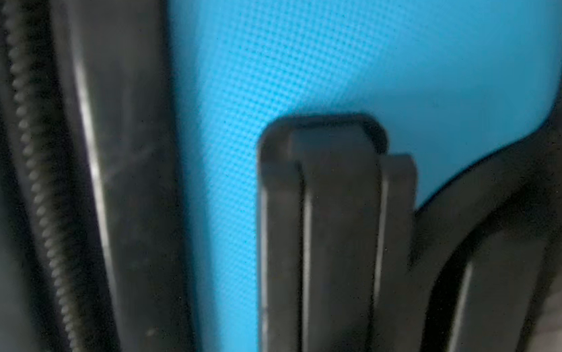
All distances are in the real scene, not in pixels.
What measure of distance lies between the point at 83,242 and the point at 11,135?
0.69 inches

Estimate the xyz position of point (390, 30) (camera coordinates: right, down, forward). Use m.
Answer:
(0.017, -0.021, 0.066)

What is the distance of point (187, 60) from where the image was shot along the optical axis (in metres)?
0.065

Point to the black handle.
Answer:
[330,245]

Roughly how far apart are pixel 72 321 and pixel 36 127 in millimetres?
30

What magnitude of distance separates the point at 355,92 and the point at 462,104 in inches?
0.78

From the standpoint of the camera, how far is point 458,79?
0.233ft

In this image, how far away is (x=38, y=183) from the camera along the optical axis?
69 millimetres

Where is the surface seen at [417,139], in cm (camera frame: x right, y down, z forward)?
(2.3, -0.6, 7.3)

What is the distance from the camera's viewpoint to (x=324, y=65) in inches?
2.60

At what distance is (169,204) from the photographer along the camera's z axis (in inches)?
2.73

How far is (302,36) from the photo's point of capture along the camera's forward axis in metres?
0.065

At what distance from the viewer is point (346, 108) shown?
0.224ft

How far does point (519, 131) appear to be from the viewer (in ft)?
0.258

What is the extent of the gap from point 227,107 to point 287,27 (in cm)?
1.4
